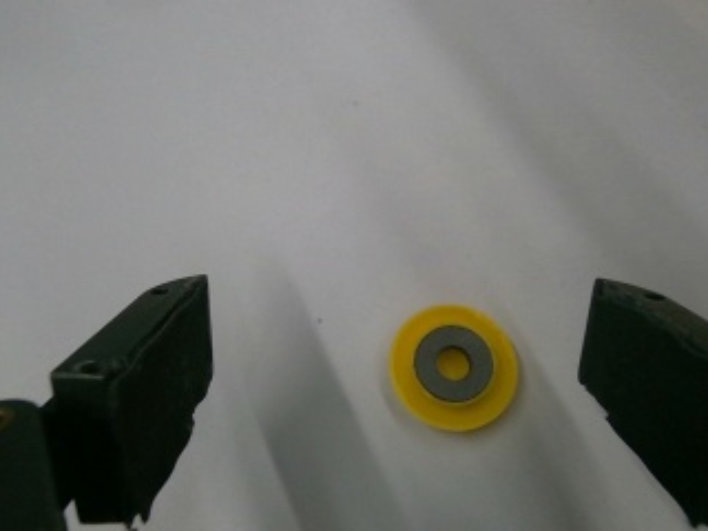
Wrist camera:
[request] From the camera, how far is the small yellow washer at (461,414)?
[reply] About 10.9 centimetres.
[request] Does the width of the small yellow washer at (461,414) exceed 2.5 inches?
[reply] No.
